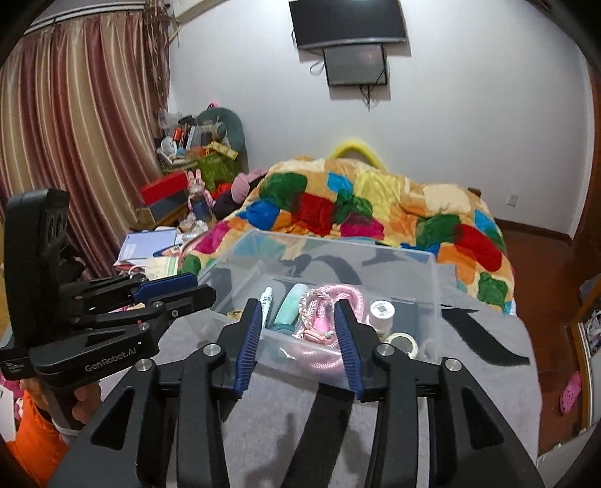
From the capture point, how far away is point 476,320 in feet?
0.734

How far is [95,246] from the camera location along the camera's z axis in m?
1.245

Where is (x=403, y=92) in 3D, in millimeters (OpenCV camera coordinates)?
(705, -1014, 1123)

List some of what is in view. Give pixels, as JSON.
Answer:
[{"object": "grey cloth", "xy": [488, 360]}]

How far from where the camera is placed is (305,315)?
24.1cm

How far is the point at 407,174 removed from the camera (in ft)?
4.803

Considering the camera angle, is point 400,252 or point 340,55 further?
point 340,55

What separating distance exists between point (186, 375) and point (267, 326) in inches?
8.67

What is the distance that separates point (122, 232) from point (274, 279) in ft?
5.456

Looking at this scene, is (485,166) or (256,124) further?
(256,124)

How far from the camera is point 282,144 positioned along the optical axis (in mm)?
1676

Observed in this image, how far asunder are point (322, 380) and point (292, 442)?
0.070 m

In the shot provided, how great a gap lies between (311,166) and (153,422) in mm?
828

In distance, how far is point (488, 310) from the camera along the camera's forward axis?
24.2 cm

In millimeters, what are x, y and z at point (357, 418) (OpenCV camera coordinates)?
(57, 154, 165)

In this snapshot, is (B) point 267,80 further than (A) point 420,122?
Yes

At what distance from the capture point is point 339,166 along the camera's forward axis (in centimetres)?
80.0

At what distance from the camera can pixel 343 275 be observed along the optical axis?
11.98 inches
